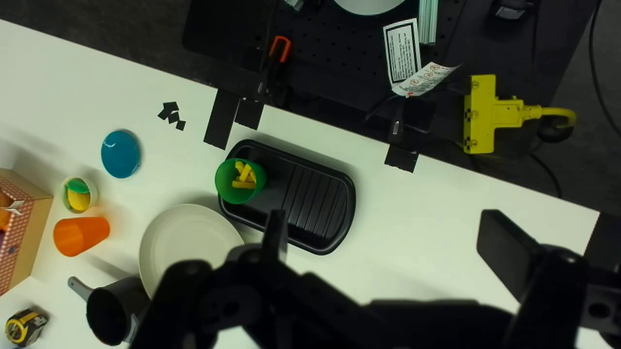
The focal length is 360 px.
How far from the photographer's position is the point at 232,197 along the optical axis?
0.626 m

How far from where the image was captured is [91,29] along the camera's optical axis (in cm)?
171.0

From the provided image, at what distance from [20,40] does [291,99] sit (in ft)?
2.110

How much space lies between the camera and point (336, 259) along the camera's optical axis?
2.099 feet

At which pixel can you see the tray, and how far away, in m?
(318, 199), 0.637 m

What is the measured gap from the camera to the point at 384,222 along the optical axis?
1.996ft

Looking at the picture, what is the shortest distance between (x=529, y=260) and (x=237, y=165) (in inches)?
21.82

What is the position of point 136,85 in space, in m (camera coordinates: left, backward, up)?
(0.361, -0.729, 0.184)

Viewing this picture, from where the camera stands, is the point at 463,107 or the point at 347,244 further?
the point at 347,244

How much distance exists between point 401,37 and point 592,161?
1.096 metres

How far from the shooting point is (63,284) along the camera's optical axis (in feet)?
2.719

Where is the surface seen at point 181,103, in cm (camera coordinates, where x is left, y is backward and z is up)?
(25.9, -70.3, 14.2)

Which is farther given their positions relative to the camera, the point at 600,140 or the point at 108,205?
the point at 600,140

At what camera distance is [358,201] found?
62.0 centimetres

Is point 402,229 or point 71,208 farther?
point 71,208

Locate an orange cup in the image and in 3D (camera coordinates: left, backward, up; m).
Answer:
[80,236], at (0.456, -0.701, -0.120)

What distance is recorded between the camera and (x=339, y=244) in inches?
24.33

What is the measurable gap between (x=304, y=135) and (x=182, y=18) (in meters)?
1.275

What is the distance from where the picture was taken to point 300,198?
647 millimetres
